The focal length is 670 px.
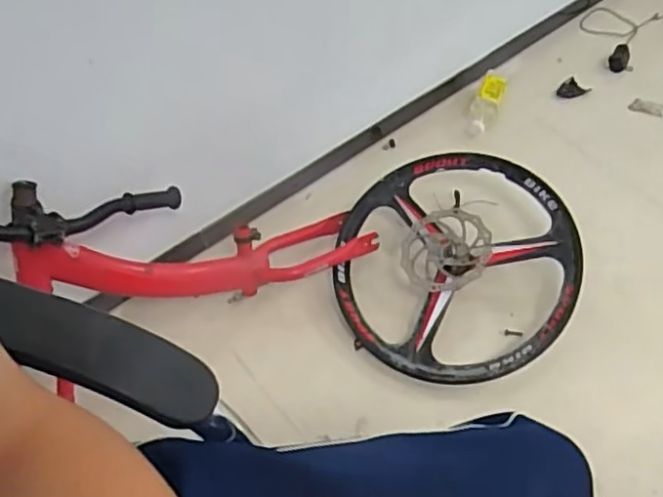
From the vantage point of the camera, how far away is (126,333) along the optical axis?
1.366 ft

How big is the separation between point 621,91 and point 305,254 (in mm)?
826

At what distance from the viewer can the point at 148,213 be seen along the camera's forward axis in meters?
1.073

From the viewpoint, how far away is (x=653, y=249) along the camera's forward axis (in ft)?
4.164

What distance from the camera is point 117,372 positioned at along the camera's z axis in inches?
16.07

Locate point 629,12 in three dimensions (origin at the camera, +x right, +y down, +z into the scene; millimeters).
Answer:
(738, -585, 1619)

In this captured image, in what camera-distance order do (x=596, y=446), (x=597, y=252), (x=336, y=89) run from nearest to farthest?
1. (x=596, y=446)
2. (x=597, y=252)
3. (x=336, y=89)

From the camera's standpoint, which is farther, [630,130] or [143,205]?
[630,130]

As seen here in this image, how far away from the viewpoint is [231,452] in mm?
447

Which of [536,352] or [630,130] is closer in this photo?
[536,352]

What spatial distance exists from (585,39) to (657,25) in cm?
17.5

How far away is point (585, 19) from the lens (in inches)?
63.00

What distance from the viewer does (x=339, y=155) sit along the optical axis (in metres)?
1.360

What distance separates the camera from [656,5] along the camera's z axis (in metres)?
1.606

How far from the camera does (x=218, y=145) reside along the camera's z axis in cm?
142.1

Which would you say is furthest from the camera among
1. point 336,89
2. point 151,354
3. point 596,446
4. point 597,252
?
point 336,89

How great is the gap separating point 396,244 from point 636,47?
82.0 centimetres

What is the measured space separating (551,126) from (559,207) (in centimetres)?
38.5

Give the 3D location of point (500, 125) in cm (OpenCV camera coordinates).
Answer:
(35.7, -26.0, 139.8)

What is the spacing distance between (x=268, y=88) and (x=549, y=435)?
3.277ft

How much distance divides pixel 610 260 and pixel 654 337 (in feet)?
0.559

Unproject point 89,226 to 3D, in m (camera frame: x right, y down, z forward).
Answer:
(-0.336, -0.031, 0.965)

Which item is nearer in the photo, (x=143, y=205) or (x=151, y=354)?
(x=151, y=354)
